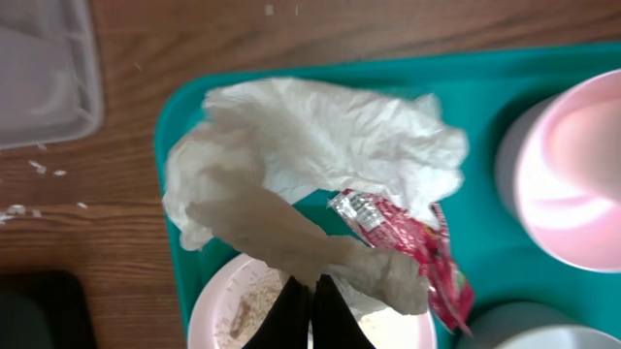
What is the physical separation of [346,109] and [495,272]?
0.176 meters

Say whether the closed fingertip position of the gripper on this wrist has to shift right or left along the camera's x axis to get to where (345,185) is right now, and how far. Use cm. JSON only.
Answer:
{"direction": "right", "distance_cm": 2.3}

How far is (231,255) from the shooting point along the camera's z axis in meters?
0.249

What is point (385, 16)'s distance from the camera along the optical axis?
0.708 feet

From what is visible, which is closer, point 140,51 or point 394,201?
point 394,201

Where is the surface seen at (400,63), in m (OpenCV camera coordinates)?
(0.059, -0.075, 0.209)

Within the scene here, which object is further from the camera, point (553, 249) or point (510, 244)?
point (510, 244)

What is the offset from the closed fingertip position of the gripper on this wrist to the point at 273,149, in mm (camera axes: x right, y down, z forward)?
(-24, -50, 109)

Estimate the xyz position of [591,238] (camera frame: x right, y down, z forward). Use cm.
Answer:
(18.7, 4.2, 20.9)

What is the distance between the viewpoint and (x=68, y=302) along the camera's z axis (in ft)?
0.791

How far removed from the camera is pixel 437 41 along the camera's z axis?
218 millimetres

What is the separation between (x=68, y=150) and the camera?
9.34 inches

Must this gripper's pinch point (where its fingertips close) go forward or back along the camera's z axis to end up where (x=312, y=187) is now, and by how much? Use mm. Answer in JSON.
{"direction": "forward", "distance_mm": 117}

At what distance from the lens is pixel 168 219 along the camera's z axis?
0.743 feet

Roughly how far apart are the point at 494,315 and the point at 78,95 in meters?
0.347

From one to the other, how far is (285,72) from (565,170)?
20.1cm

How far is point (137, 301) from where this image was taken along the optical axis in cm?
25.8

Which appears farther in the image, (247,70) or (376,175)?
(247,70)

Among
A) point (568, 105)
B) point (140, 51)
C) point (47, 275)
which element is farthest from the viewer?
point (47, 275)

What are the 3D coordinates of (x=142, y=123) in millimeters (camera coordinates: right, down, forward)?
(-126, -39, 233)

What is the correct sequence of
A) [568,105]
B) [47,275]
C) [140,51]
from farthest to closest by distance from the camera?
1. [47,275]
2. [140,51]
3. [568,105]

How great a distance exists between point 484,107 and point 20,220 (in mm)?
365

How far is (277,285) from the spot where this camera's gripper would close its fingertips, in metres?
0.157

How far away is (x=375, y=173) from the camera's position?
196 millimetres

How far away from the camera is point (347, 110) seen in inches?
7.68

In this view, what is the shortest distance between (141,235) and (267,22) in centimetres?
18.8

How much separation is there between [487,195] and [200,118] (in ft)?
0.721
